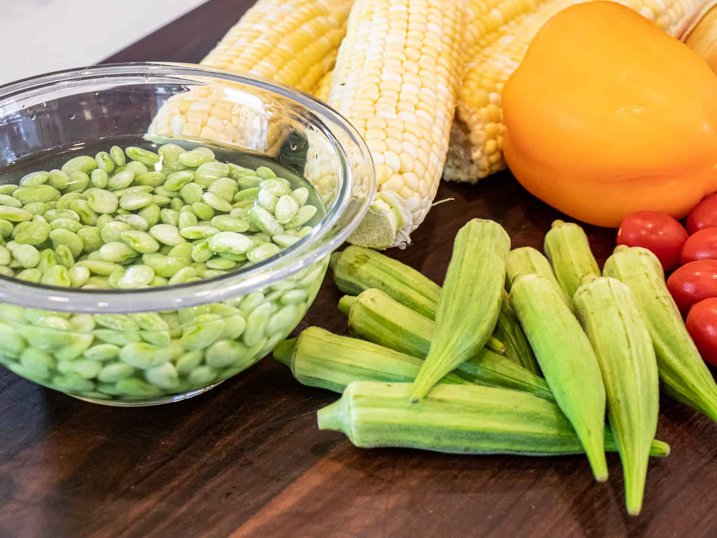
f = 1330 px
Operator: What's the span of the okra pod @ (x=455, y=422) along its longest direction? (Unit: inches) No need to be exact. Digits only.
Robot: 4
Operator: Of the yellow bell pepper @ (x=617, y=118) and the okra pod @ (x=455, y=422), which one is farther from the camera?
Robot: yellow bell pepper
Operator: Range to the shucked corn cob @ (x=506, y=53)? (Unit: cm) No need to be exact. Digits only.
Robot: 56
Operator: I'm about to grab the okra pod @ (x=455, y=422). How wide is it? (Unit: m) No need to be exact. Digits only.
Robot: 0.02
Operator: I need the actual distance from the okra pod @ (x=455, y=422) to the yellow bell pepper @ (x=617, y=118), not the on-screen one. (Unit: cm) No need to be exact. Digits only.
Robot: 15
